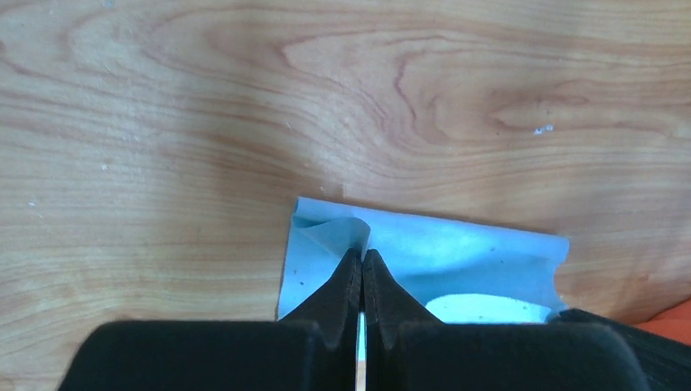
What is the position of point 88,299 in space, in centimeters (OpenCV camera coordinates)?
(-8.8, 3.6, 13.7)

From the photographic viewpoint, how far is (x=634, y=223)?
0.202 meters

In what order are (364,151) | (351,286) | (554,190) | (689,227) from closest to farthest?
(351,286) < (364,151) < (554,190) < (689,227)

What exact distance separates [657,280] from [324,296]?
9.67 inches

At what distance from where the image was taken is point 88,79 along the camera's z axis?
11.1 cm

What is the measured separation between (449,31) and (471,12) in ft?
0.033

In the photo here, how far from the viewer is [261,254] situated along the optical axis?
0.148 metres

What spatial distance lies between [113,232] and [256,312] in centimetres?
6.0

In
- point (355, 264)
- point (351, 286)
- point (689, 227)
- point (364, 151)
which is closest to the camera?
point (351, 286)

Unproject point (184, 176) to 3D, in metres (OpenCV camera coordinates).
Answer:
(-0.052, -0.006, 0.129)

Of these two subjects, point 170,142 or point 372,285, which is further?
point 170,142

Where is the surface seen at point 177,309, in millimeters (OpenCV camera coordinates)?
(-63, 43, 147)

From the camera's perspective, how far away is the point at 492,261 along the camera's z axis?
179 millimetres

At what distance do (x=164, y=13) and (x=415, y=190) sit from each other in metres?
0.102

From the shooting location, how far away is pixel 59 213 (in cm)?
12.3

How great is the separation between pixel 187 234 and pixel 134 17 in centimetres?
6.8

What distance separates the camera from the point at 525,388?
0.096ft

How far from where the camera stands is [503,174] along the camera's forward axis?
16.4cm

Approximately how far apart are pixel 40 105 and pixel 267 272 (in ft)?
0.284

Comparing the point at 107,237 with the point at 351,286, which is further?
the point at 107,237

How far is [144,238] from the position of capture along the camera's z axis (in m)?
0.133

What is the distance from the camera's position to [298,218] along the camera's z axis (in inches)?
5.68

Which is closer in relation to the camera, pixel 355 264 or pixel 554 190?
pixel 355 264
